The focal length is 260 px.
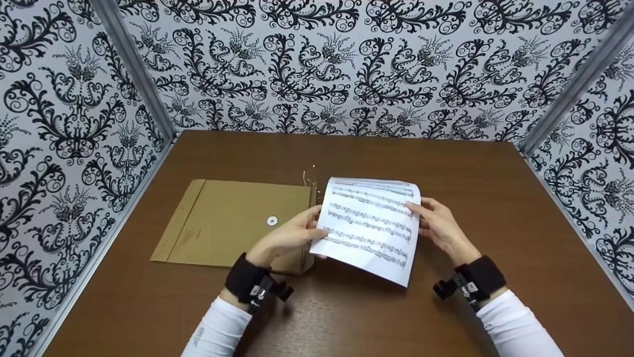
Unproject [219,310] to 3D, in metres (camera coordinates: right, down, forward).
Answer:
(-0.145, 0.203, 0.392)

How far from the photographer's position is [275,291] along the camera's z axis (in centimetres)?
44.4

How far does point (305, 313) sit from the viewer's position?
1.639ft

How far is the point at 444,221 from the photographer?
1.642 feet

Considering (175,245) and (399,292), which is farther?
(175,245)

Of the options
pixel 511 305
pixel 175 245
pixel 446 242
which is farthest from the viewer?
pixel 175 245

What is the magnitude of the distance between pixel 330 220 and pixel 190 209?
37.0 centimetres

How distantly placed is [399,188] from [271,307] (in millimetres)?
371

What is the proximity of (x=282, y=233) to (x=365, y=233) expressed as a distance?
172mm

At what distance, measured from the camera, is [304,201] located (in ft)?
2.20

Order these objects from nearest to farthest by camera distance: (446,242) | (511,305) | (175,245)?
1. (511,305)
2. (446,242)
3. (175,245)

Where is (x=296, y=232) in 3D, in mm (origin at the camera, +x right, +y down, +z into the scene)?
(-32, 97, 444)

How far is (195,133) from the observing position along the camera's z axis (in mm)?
871

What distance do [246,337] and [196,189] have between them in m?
0.39

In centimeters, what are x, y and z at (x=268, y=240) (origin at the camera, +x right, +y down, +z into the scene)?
(-7.8, 10.7, 43.1)

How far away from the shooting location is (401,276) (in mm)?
495

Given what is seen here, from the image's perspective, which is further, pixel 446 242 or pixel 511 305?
pixel 446 242

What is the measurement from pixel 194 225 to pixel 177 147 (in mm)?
325

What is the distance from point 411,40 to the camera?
2.037 ft

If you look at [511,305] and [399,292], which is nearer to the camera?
[511,305]

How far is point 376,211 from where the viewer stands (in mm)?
535

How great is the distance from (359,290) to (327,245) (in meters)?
0.14

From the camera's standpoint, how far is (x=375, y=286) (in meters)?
0.54
